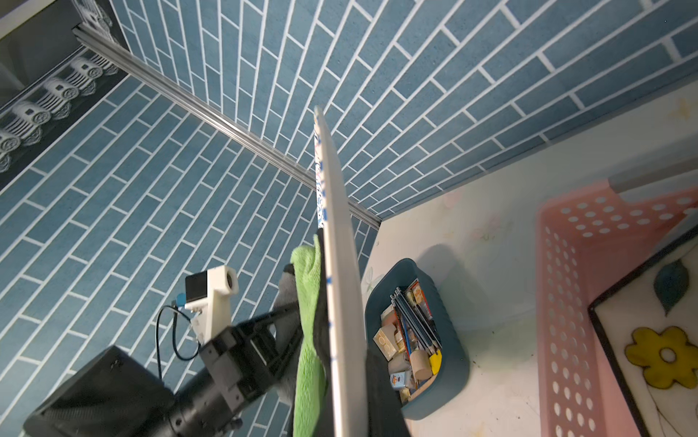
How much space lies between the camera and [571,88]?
363 mm

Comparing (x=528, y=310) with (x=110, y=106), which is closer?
(x=528, y=310)

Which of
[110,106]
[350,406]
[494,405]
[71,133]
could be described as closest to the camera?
[350,406]

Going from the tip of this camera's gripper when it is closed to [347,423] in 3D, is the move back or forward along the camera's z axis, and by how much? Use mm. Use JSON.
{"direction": "back", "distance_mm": 34}

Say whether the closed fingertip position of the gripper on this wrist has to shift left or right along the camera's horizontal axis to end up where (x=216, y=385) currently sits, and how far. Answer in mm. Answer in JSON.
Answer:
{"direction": "left", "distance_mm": 116}

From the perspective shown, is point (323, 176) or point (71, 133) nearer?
point (323, 176)

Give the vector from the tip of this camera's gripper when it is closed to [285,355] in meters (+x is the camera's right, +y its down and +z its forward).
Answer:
(-0.064, 0.063, 0.136)

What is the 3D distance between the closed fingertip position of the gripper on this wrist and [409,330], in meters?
0.396

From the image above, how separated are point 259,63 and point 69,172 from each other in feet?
1.599

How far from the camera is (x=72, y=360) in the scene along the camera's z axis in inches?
19.51

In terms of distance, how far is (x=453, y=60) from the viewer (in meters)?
0.390

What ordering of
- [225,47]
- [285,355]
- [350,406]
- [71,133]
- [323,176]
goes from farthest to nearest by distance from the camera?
[71,133]
[225,47]
[285,355]
[323,176]
[350,406]

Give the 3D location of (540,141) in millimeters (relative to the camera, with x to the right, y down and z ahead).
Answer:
(342, -144, 444)

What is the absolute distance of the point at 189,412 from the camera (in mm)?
212

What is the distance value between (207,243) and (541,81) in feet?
2.537

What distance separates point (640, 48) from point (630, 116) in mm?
74

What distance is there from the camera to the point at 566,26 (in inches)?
12.20

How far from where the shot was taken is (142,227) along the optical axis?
1.952 ft

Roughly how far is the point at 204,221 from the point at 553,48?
781 mm

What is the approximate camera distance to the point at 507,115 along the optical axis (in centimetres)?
43.1

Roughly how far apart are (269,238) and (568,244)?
0.680 metres

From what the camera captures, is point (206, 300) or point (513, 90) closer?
point (206, 300)

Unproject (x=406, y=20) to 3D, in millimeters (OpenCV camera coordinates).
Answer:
(82, -287, 367)

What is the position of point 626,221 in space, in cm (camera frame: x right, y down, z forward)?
(28.4, -0.5, 25.3)

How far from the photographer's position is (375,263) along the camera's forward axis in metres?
0.751

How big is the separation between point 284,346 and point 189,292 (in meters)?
0.104

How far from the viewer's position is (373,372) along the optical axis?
0.080m
